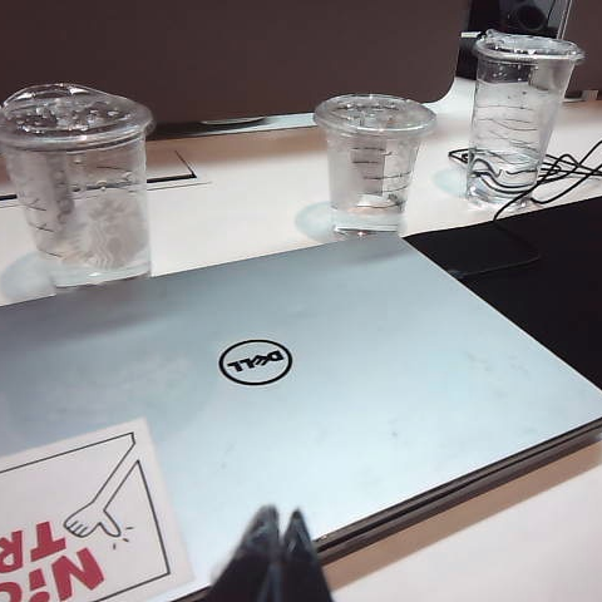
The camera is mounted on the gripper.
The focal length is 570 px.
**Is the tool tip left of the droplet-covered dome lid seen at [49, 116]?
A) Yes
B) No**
B)

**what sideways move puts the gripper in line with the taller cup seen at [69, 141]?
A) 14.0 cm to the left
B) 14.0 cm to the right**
A)

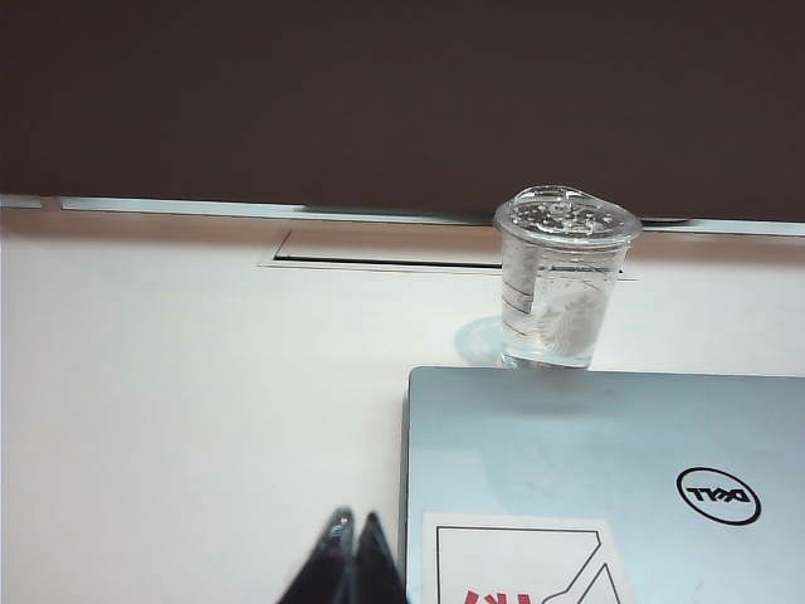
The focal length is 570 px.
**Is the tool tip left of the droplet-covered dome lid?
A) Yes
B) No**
A)

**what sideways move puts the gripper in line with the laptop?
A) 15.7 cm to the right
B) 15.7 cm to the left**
A)

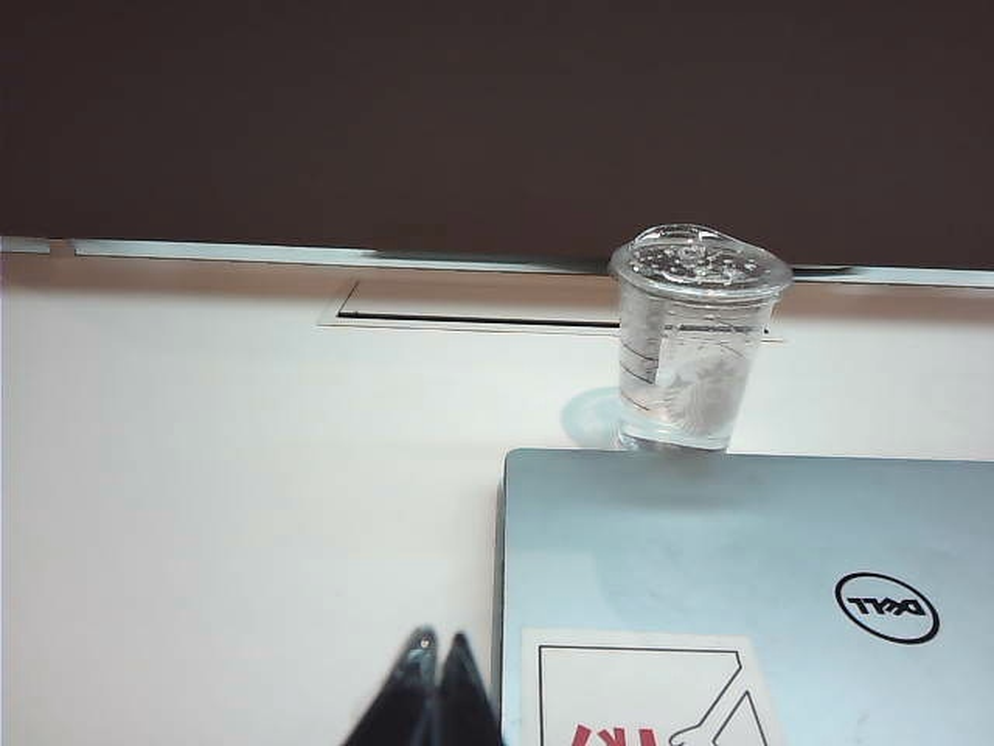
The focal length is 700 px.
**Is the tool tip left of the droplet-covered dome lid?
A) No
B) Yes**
B)

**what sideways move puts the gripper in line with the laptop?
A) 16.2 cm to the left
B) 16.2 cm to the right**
B)

